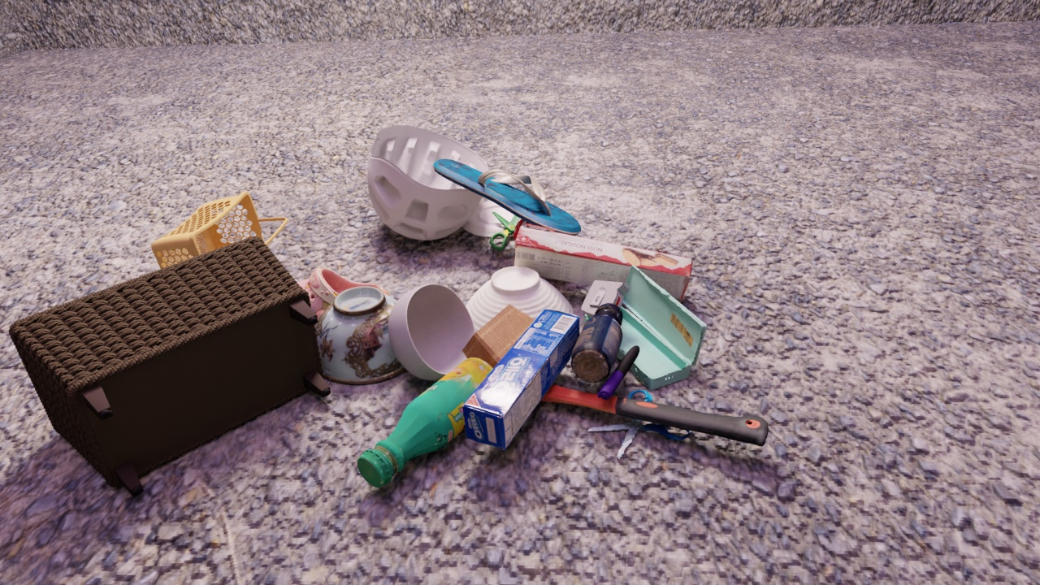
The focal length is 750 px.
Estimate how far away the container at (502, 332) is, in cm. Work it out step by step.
Opposite edges: (514, 307), (468, 358)
Actual size across the line of sight ≈ 9.5 cm
Size in the image = sqrt((514 - 468)^2 + (358 - 307)^2) = 69 px
Depth = focal length * actual size / size in the image = 750 * 9.5 / 69 = 103.3 cm
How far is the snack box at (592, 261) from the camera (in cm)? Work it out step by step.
Opposite edges: (515, 247), (688, 283)
Actual size across the line of sight ≈ 27.8 cm
Size in the image = sqrt((688 - 515)^2 + (283 - 247)^2) = 177 px
Depth = focal length * actual size / size in the image = 750 * 27.8 / 177 = 117.8 cm
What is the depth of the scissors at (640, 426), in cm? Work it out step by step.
Opposite edges: (631, 390), (683, 440)
Actual size across the line of sight ≈ 9.0 cm
Size in the image = sqrt((683 - 631)^2 + (440 - 390)^2) = 72 px
Depth = focal length * actual size / size in the image = 750 * 9.0 / 72 = 93.8 cm
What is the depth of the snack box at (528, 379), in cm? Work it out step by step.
Opposite edges: (567, 313), (474, 440)
Actual size across the line of sight ≈ 19.9 cm
Size in the image = sqrt((567 - 474)^2 + (440 - 313)^2) = 157 px
Depth = focal length * actual size / size in the image = 750 * 19.9 / 157 = 95.1 cm
